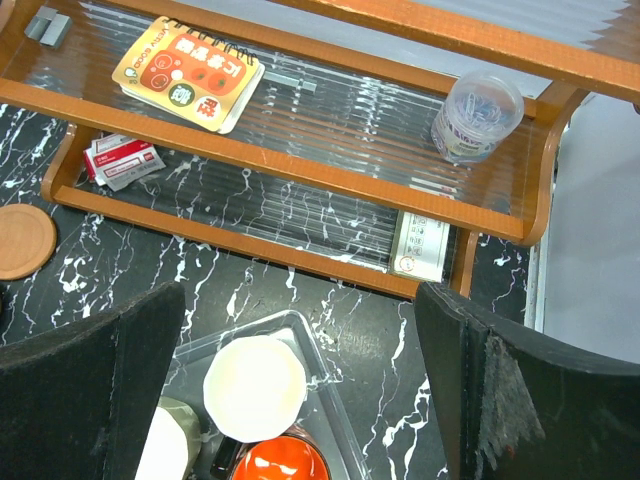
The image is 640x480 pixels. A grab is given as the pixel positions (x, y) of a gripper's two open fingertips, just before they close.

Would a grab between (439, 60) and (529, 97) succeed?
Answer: No

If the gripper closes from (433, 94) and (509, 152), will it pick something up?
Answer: Yes

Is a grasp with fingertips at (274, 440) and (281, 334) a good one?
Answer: Yes

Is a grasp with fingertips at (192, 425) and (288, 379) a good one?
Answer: No

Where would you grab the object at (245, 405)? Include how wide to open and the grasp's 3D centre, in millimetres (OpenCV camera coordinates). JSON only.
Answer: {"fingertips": [[203, 405], [306, 408]], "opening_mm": 90, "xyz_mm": [-57, 143, 343]}

